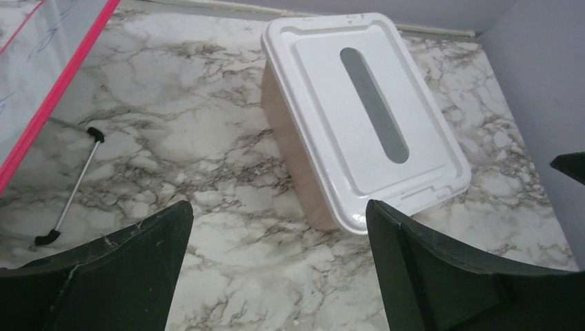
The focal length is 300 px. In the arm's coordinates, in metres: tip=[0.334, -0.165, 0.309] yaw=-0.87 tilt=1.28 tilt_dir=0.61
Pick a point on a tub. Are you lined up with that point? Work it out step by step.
Tub: pixel (290, 158)
Where the gripper would land if lowered vertically: (223, 261)
Gap right in the image ≈ 0.083 m
Gap up in the image ≈ 0.148 m
Image right, in the arm's axes = (cos(yaw), sin(yaw)) = (cos(-0.87), sin(-0.87)) = (0.645, -0.764)
Image up, in the arm's axes = (-sin(yaw), cos(yaw)) = (0.764, 0.645)
Move = gap right × image right + gap up × image up = 0.083 × (0.645, -0.764) + 0.148 × (0.764, 0.645) = (0.167, 0.032) m
Target = tip + move = (0.334, -0.165) + (0.167, 0.032) = (0.501, -0.133) m
Distance to move = √(0.167² + 0.032²) = 0.170 m
Lined up (within 0.02 m)? 0.170 ≥ 0.02, so no
